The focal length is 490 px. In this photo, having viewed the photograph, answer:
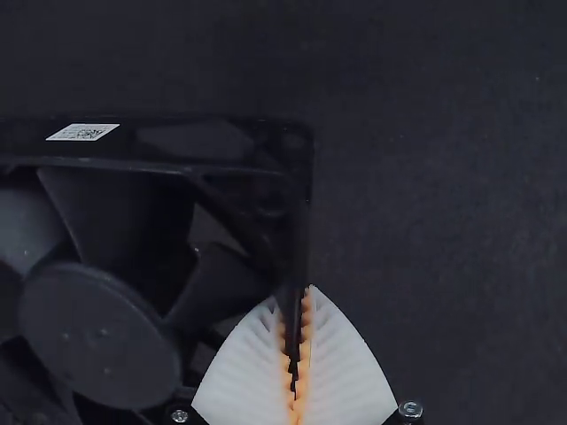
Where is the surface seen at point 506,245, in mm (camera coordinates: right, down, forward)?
(109, 11, 225)

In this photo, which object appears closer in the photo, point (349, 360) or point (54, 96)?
point (349, 360)

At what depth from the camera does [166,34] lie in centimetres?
21.8

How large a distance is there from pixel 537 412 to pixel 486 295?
103 millimetres

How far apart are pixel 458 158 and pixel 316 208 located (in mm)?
73

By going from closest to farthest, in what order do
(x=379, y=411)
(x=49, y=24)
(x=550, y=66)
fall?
(x=379, y=411), (x=550, y=66), (x=49, y=24)

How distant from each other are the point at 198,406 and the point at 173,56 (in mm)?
174

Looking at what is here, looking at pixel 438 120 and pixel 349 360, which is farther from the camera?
pixel 438 120

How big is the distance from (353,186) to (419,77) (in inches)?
2.41

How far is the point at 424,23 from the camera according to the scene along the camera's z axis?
19.7cm

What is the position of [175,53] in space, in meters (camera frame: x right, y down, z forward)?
(-0.056, -0.083, 0.220)

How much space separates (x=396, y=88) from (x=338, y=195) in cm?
5.8

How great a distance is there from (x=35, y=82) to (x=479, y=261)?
0.864 ft

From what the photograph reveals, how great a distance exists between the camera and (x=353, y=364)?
0.12 metres

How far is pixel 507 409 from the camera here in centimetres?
25.5

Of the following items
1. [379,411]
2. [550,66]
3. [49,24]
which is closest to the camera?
[379,411]

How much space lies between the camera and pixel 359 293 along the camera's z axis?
0.807 ft

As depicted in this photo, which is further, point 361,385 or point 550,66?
point 550,66

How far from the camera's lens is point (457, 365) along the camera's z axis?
25.1 cm

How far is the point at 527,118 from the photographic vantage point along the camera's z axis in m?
0.20

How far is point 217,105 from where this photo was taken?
0.23 meters

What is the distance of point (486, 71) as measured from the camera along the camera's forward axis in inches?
7.84

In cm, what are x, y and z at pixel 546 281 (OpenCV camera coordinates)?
(13.7, 3.1, 22.7)
